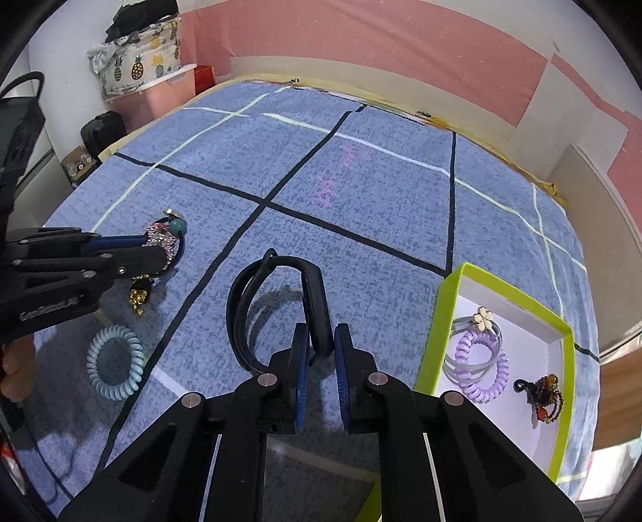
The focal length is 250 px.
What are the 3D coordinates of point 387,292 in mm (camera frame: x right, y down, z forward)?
(47, 16, 166)

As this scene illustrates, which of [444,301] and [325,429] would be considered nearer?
[325,429]

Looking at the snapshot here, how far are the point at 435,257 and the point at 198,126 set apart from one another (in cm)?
34.2

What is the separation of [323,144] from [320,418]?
0.268 m

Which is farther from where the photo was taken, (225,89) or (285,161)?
(225,89)

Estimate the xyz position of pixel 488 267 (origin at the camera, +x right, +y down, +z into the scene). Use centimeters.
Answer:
(15.7, -0.2, 19.0)

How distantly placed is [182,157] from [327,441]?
0.302m

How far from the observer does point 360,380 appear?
7.6 centimetres

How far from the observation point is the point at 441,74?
0.782 metres

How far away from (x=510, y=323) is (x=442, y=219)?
0.117 metres

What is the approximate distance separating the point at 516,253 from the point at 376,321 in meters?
0.195

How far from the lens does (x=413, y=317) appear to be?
15.8 centimetres

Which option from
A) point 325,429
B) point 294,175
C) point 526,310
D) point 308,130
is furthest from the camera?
point 308,130

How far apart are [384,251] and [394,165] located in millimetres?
129

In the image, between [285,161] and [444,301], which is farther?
[285,161]

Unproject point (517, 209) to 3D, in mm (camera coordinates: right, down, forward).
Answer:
(272, -82, 251)

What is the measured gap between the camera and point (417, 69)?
818 millimetres

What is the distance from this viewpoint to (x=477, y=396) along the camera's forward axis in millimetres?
123

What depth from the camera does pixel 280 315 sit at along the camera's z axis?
0.492 ft

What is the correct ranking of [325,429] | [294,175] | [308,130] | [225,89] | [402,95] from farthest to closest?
1. [402,95]
2. [225,89]
3. [308,130]
4. [294,175]
5. [325,429]

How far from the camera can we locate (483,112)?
0.815 m

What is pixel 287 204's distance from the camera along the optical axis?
0.660ft

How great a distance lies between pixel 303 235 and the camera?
185 mm
